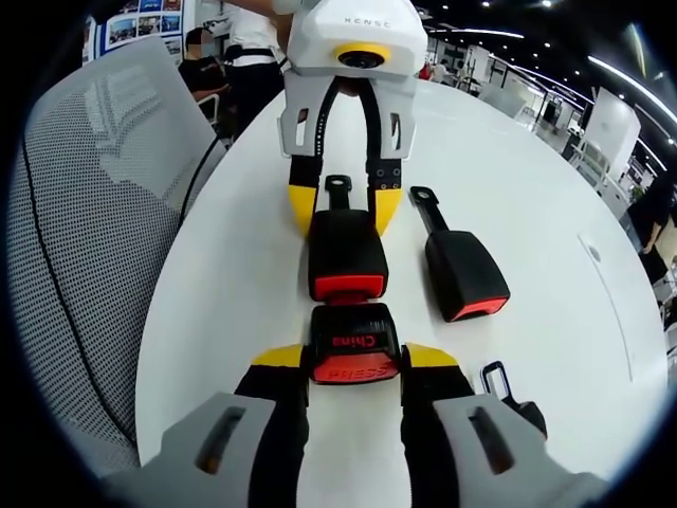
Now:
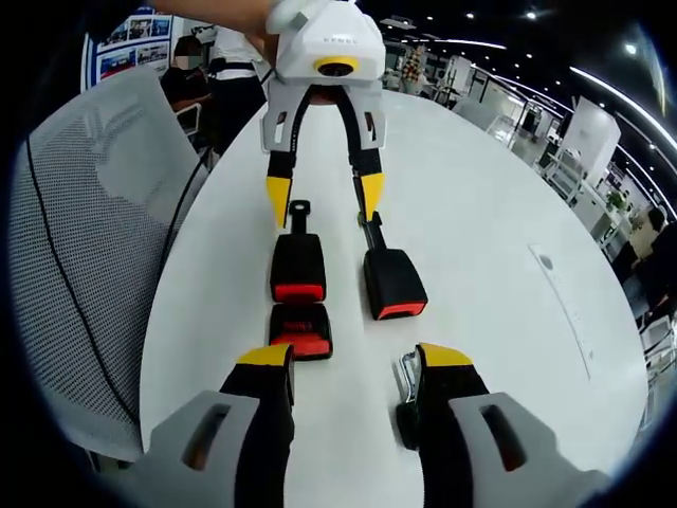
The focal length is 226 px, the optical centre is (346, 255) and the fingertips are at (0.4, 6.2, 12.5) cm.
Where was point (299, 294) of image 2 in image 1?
[349, 290]
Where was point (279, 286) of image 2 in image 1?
[321, 278]
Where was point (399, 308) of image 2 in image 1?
[480, 306]
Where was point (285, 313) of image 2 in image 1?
[332, 318]
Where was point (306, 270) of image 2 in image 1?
[356, 257]
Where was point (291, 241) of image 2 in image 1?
[332, 219]
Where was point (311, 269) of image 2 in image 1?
[364, 255]
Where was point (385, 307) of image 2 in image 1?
[465, 305]
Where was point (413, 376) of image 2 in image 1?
[499, 390]
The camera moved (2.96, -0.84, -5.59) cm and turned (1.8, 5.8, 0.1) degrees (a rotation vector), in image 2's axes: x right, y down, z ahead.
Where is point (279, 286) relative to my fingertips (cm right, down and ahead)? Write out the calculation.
Same point in image 1: (321, 278)
Lens distortion: too large to triangulate
Depth by eye ≈ 18.4 cm
Right of the camera ≈ -5.6 cm
Down from the camera ≈ 2.6 cm
Offset = (right, down, depth) - fingertips = (-5.6, 2.6, 18.4) - (0.4, 6.2, 12.5) = (-6.0, -3.6, 5.9) cm
Would the fingertips close on that exact spot? no
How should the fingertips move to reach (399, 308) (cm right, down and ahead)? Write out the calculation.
Same point in image 1: (480, 306)
Lens distortion: too large to triangulate
Depth by eye ≈ 19.6 cm
Right of the camera ≈ 4.8 cm
Down from the camera ≈ 4.8 cm
Offset = (right, down, depth) - fingertips = (4.8, 4.8, 19.6) - (0.4, 6.2, 12.5) = (4.4, -1.4, 7.1) cm
Would the fingertips close on that exact spot? no
